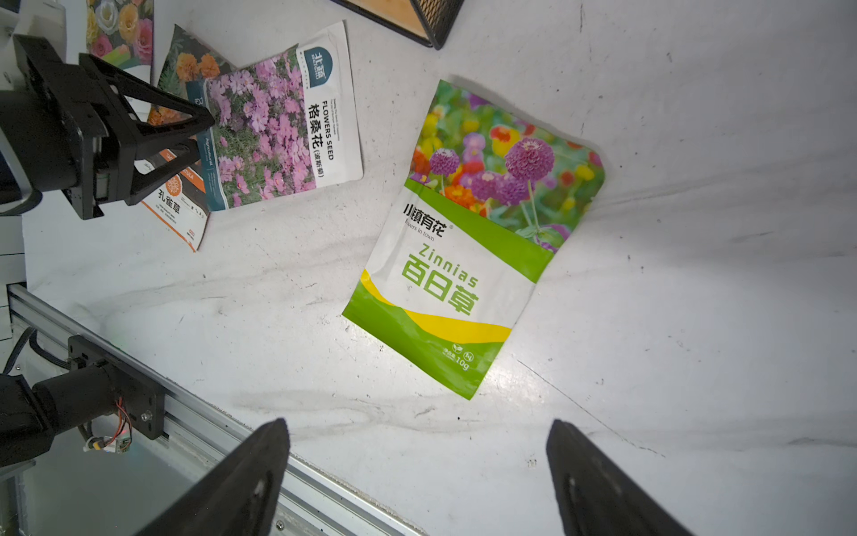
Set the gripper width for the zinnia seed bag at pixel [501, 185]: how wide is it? 4.6 inches.
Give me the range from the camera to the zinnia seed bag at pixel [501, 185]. 7.7 inches.
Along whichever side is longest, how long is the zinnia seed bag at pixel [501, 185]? 7.1 inches.
